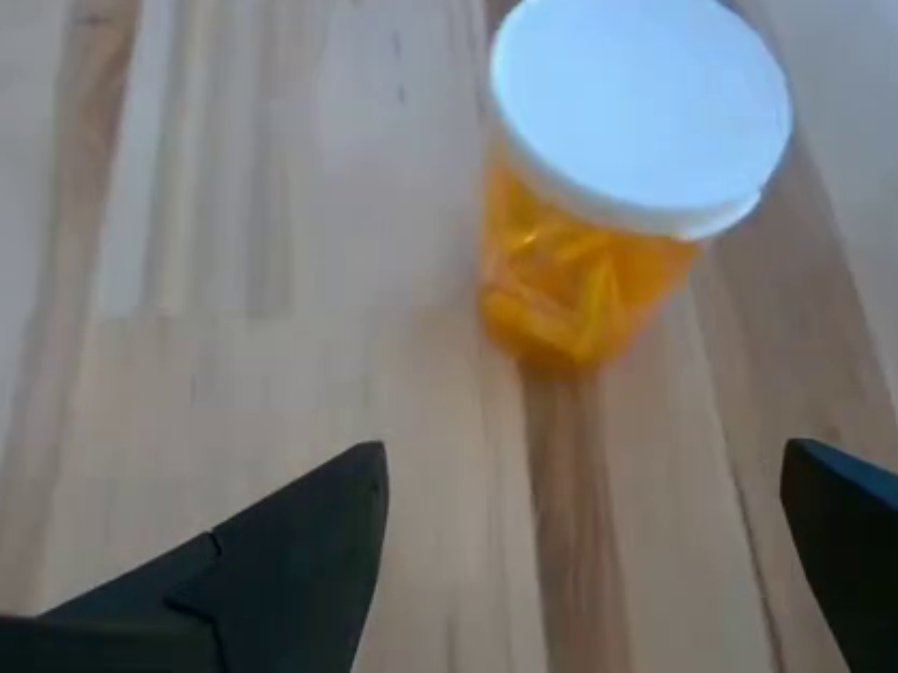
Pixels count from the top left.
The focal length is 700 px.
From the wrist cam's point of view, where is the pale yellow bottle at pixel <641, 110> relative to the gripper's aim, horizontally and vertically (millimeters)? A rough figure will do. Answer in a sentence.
For a straight-on approach to the pale yellow bottle at pixel <641, 110>, shift the end effector 7 mm right and 53 mm up.

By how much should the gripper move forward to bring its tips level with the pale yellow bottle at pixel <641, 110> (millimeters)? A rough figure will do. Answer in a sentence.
In the gripper's forward direction, the gap from the tips to the pale yellow bottle at pixel <641, 110> measures 19 mm.

